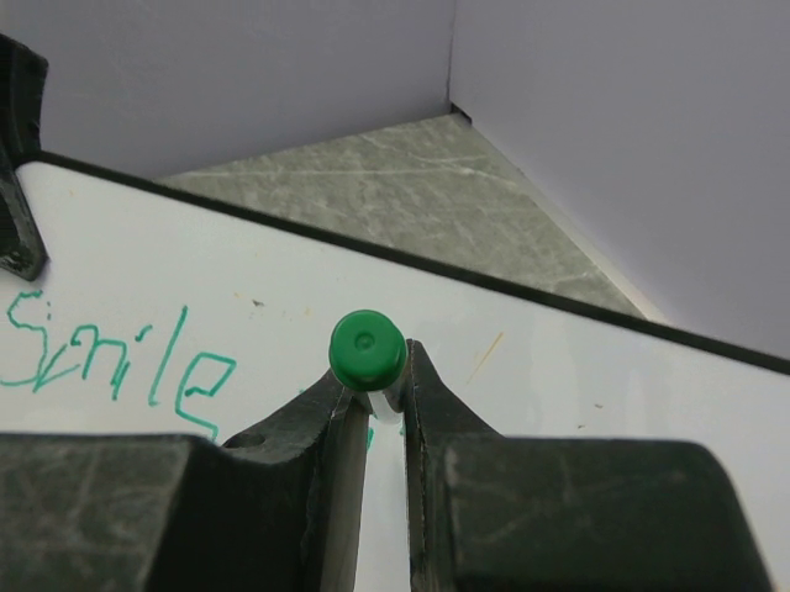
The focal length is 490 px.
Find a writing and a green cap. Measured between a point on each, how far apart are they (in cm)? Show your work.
Writing: at (212, 369), depth: about 21.7 cm
Green cap: at (365, 345), depth: about 9.5 cm
Offset across the image: about 8.2 cm
Depth offset = 21.7 - 9.5 = 12.2 cm
Total distance = sqrt(offset across the image^2 + depth offset^2) = sqrt(8.2^2 + 12.2^2) = 14.7 cm
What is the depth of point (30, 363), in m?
0.234
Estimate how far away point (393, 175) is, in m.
0.601
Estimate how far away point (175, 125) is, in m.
0.598
